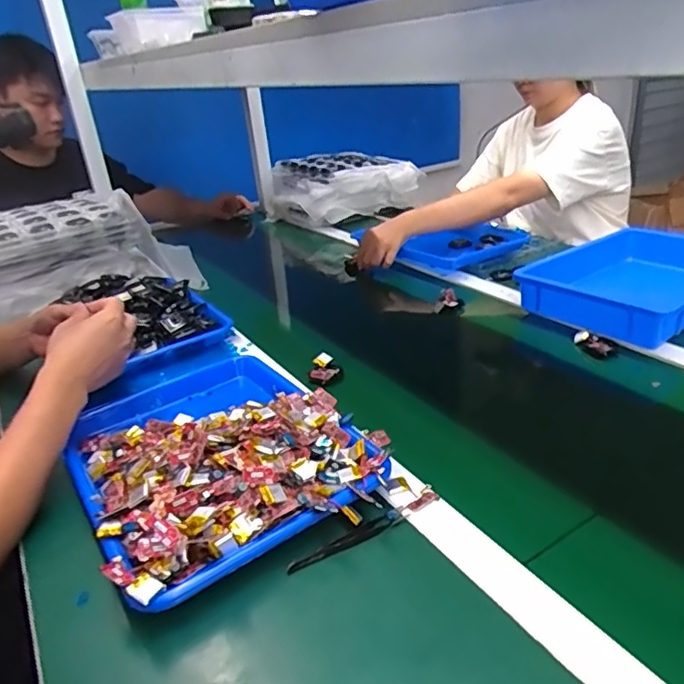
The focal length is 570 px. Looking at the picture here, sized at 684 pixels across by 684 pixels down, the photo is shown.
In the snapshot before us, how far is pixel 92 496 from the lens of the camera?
0.547 metres

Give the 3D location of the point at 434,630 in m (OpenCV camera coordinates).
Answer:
(0.066, 0.203, 0.403)

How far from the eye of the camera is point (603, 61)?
274mm

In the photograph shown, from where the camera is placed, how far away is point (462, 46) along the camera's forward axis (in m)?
0.349

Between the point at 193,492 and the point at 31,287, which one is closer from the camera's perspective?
the point at 193,492

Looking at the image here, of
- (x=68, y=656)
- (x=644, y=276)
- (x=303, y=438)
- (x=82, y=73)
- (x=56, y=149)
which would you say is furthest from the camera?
(x=56, y=149)

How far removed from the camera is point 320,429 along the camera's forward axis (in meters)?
0.575

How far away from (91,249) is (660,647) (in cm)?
99.8

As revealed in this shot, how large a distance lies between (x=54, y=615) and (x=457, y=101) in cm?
198.1

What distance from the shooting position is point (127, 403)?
693mm

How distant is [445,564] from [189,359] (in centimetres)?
51.7

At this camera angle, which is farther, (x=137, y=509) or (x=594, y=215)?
(x=594, y=215)

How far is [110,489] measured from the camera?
534mm

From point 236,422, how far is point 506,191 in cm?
73.0

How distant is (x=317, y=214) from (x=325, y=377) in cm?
70.8

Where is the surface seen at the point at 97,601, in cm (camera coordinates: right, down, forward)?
(-19.6, 20.9, 47.8)

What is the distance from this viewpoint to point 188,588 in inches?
17.48

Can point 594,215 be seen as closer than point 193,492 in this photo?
No

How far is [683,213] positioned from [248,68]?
7.108 ft

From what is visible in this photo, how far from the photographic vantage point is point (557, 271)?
927 millimetres

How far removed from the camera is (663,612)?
409 millimetres

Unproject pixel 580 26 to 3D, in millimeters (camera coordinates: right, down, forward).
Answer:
(120, -158, 279)

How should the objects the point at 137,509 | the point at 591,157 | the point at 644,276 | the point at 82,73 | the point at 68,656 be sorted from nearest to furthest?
the point at 68,656, the point at 137,509, the point at 644,276, the point at 591,157, the point at 82,73
